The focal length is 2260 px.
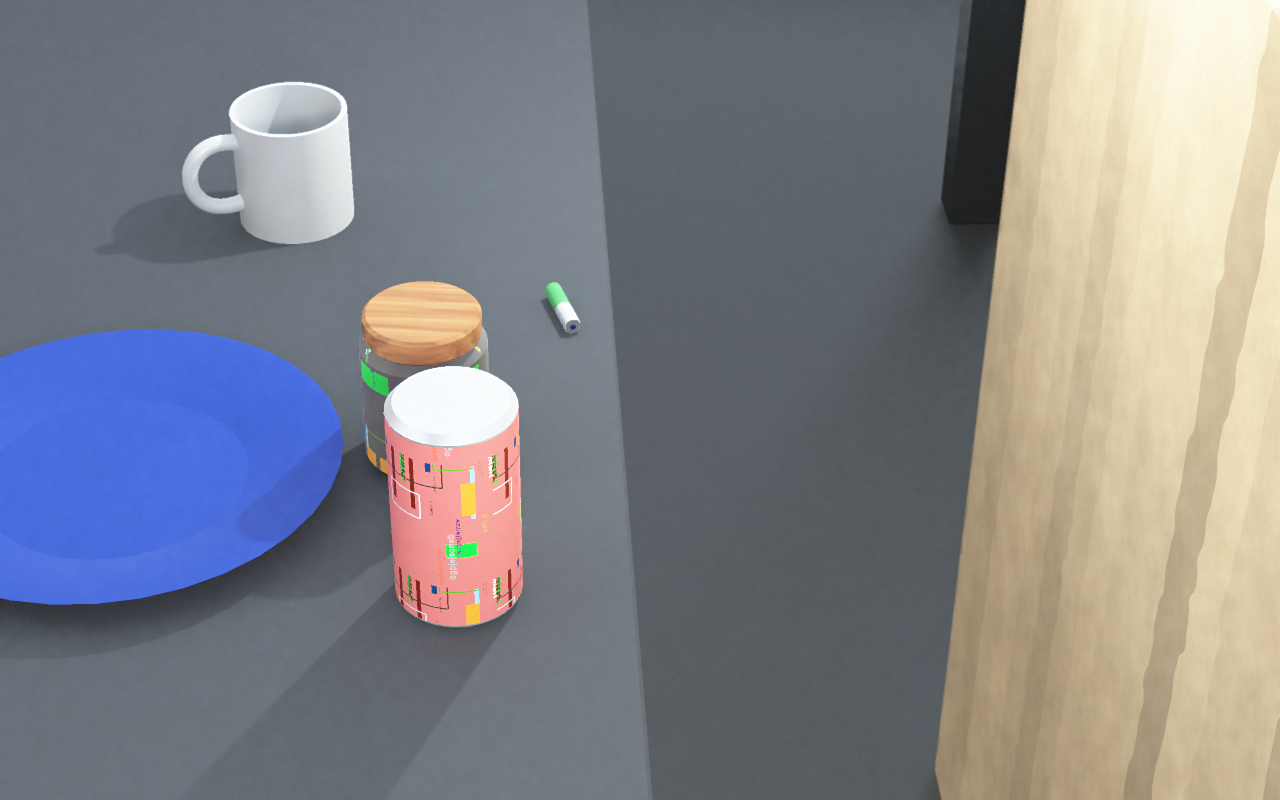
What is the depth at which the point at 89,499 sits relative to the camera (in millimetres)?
1230

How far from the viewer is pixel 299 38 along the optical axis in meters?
1.70

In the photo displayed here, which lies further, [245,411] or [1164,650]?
[1164,650]

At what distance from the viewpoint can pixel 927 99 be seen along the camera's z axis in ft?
11.57

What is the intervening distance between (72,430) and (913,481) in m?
1.58

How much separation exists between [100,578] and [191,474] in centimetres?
10.4

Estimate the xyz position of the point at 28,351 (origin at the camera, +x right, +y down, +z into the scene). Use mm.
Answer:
(-358, -28, 1322)

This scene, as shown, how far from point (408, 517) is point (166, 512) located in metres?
0.18

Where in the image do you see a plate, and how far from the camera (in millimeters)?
[152,462], 1258 millimeters

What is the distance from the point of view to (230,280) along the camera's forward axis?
4.665 ft

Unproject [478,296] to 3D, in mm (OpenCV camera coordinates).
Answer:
(-101, -65, 1410)

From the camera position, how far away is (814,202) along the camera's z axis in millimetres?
3262

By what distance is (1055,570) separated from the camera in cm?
176.9

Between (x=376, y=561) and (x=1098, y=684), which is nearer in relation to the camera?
(x=376, y=561)

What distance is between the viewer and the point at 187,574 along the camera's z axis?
116.1cm

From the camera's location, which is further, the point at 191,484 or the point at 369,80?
the point at 369,80

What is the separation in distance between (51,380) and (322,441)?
177mm

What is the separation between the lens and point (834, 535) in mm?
2632

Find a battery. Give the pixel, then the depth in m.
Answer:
[562,308], 1.381 m
